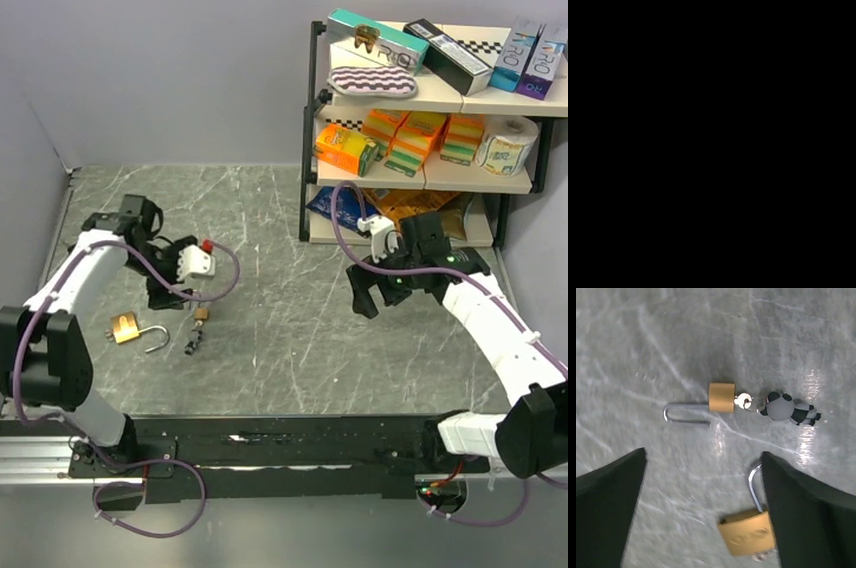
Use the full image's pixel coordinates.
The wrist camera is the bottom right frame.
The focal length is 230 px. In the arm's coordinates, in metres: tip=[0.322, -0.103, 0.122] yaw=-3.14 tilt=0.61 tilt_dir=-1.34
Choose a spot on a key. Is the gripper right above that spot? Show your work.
Key: pixel (743, 400)
Where the gripper would land: (723, 418)
Error right in the image: about 0.022 m
Error up in the image: about 0.021 m
Image right, in the arm's axes = (cos(yaw), sin(yaw)) = (cos(-3.14), sin(-3.14)) = (-1.000, -0.002)
Image up, in the arm's axes = (-sin(yaw), cos(yaw)) = (0.002, -1.000)
Move = error right * image right + error up * image up = 0.022 * (-1.000, -0.002) + 0.021 * (0.002, -1.000) = (-0.022, -0.021) m
New position = tip + move = (0.322, -0.103) + (-0.022, -0.021) = (0.300, -0.124) m
Distance to move = sqrt((-0.022)^2 + (-0.021)^2) = 0.030 m
Lined up (within 0.02 m)? 0.030 >= 0.02, so no
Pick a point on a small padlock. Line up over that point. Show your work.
Small padlock: pixel (722, 396)
Where the gripper would land: (723, 418)
Error right in the image: about 0.000 m
Error up in the image: about 0.026 m
Image right, in the arm's axes = (cos(yaw), sin(yaw)) = (cos(-3.14), sin(-3.14)) = (-1.000, -0.002)
Image up, in the arm's axes = (-sin(yaw), cos(yaw)) = (0.002, -1.000)
Move = error right * image right + error up * image up = 0.000 * (-1.000, -0.002) + 0.026 * (0.002, -1.000) = (0.000, -0.026) m
New position = tip + move = (0.322, -0.103) + (0.000, -0.026) = (0.322, -0.129) m
Distance to move = sqrt(0.000^2 + (-0.026)^2) = 0.026 m
Already lined up (within 0.02 m)? 0.026 >= 0.02, so no
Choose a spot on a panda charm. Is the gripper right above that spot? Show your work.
Panda charm: pixel (783, 409)
Where the gripper would land: (723, 418)
Error right in the image: about 0.060 m
Error up in the image: about 0.016 m
Image right, in the arm's axes = (cos(yaw), sin(yaw)) = (cos(-3.14), sin(-3.14)) = (-1.000, -0.002)
Image up, in the arm's axes = (-sin(yaw), cos(yaw)) = (0.002, -1.000)
Move = error right * image right + error up * image up = 0.060 * (-1.000, -0.002) + 0.016 * (0.002, -1.000) = (-0.060, -0.016) m
New position = tip + move = (0.322, -0.103) + (-0.060, -0.016) = (0.262, -0.119) m
Distance to move = sqrt((-0.060)^2 + (-0.016)^2) = 0.062 m
Lined up (within 0.02 m)? 0.062 >= 0.02, so no
